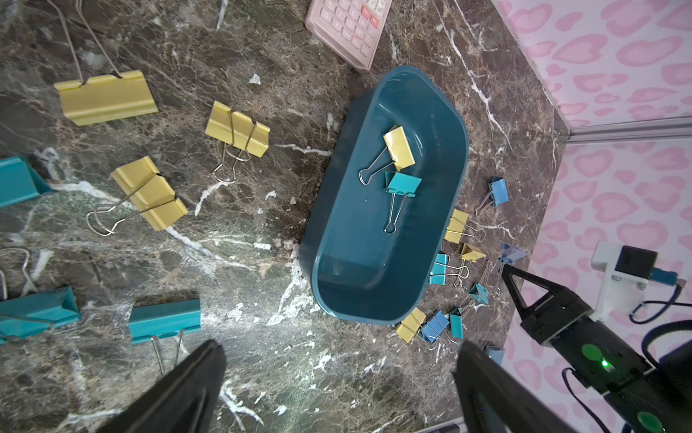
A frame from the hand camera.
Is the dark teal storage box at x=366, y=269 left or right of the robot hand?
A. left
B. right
B

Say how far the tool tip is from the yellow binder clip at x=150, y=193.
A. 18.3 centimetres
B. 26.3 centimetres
A

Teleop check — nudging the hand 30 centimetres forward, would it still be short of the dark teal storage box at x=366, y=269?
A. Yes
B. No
B

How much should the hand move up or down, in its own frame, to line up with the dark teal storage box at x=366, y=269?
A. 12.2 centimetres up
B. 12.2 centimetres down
B

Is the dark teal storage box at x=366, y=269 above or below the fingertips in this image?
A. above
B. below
A

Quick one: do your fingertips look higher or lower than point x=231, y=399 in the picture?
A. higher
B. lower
A

